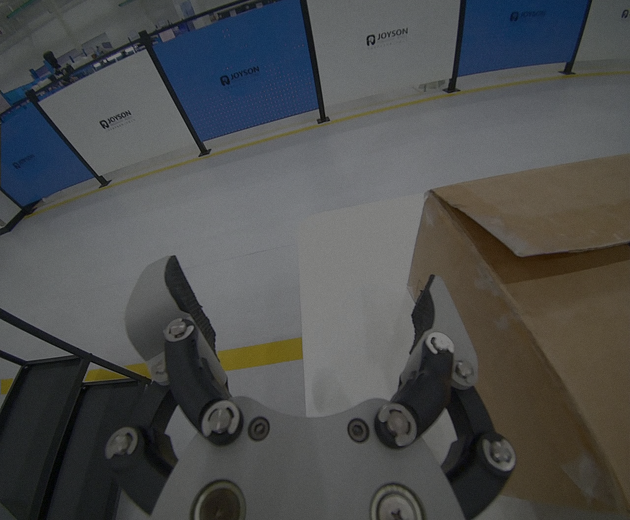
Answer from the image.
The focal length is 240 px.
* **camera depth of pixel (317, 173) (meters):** 2.0
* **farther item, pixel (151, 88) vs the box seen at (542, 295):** pixel (151, 88)
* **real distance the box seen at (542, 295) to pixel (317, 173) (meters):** 2.0
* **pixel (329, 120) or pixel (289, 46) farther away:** pixel (329, 120)
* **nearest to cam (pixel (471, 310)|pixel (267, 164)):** pixel (471, 310)
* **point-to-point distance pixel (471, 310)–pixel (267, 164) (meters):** 2.3
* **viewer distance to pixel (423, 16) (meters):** 2.1
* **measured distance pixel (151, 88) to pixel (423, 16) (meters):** 2.8
